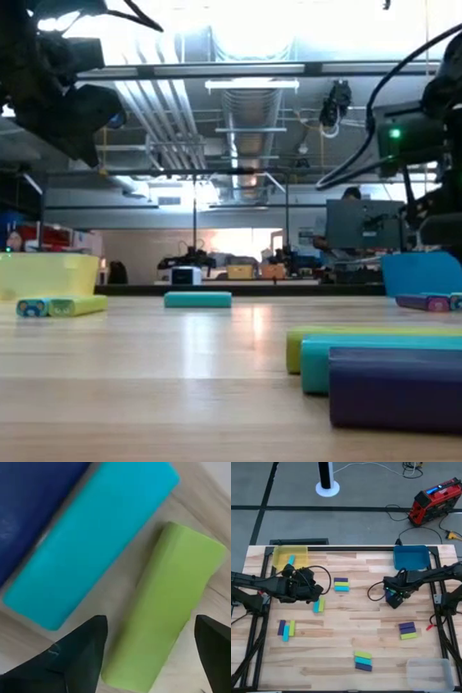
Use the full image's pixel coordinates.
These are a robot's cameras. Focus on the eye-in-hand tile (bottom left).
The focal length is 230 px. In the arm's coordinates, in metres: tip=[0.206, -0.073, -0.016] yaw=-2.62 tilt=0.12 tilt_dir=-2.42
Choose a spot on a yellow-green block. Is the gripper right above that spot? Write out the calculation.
Yellow-green block: at (166, 604)
Where the gripper would land: (155, 627)
Gap right in the image ≈ 0.002 m
Gap up in the image ≈ 0.015 m
Image right, in the arm's axes = (cos(yaw), sin(yaw)) = (cos(-2.62), sin(-2.62)) = (-0.867, -0.498)
Image up, in the arm's axes = (-sin(yaw), cos(yaw)) = (0.498, -0.867)
Move = gap right · image right + gap up · image up = 0.002 · (-0.867, -0.498) + 0.015 · (0.498, -0.867) = (0.006, -0.014) m
Target = tip + move = (0.206, -0.073) + (0.006, -0.014) = (0.212, -0.087) m
Distance to move = √(0.006² + (-0.014)²) = 0.015 m
Lined up (within 0.02 m)? 0.015 < 0.02, so yes
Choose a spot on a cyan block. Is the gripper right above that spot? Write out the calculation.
Cyan block: at (93, 540)
Where the gripper would land: (155, 627)
Gap right in the image ≈ -0.026 m
Gap up in the image ≈ 0.043 m
Image right, in the arm's axes = (cos(yaw), sin(yaw)) = (cos(-2.62), sin(-2.62)) = (-0.867, -0.498)
Image up, in the arm's axes = (-sin(yaw), cos(yaw)) = (0.498, -0.867)
Move = gap right · image right + gap up · image up = -0.026 · (-0.867, -0.498) + 0.043 · (0.498, -0.867) = (0.044, -0.024) m
Target = tip + move = (0.206, -0.073) + (0.044, -0.024) = (0.250, -0.097) m
Distance to move = √(0.044² + (-0.024)²) = 0.050 m
Lined up (within 0.02 m)? 0.050 ≥ 0.02, so no
